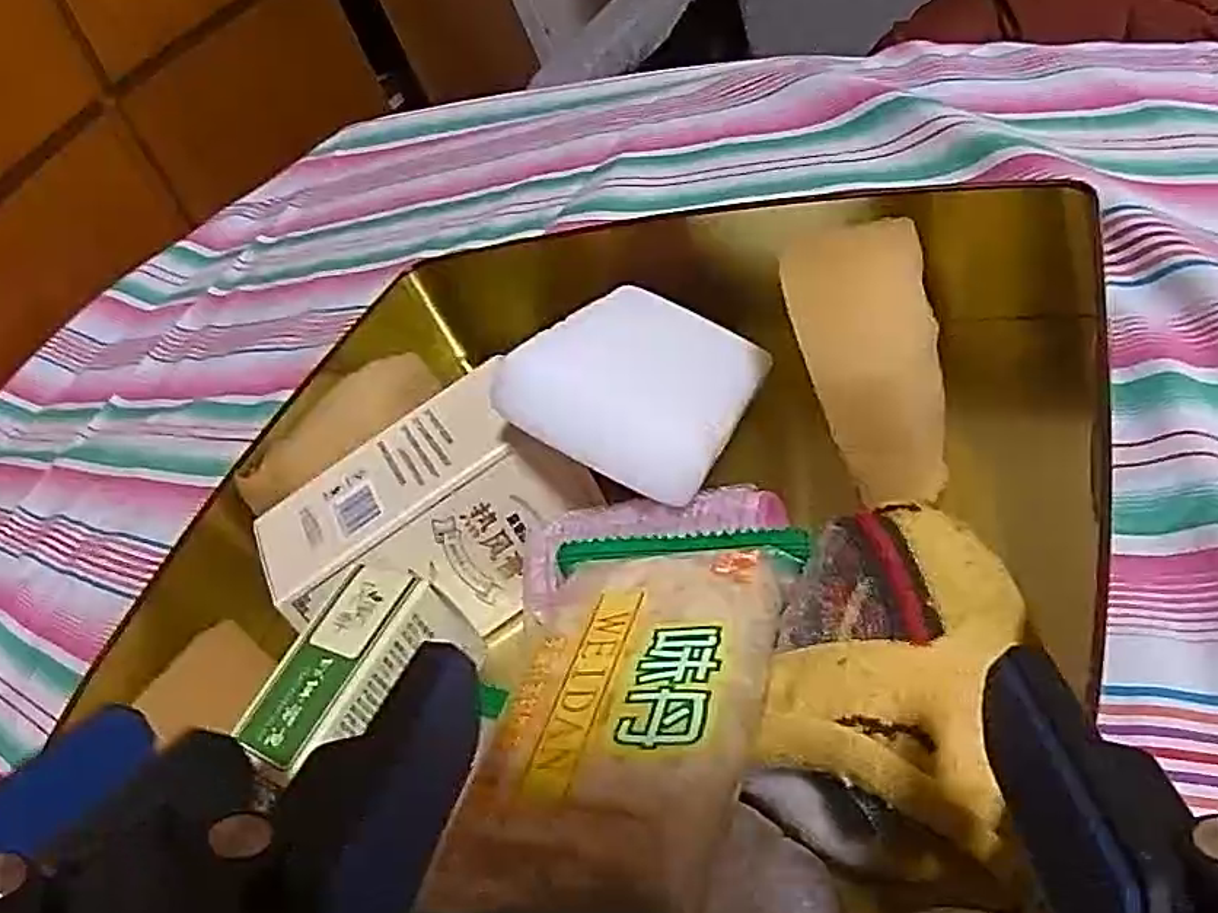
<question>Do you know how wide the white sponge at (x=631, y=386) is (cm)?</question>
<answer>5.6 cm</answer>
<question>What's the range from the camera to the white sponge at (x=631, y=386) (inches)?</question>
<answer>8.9 in</answer>
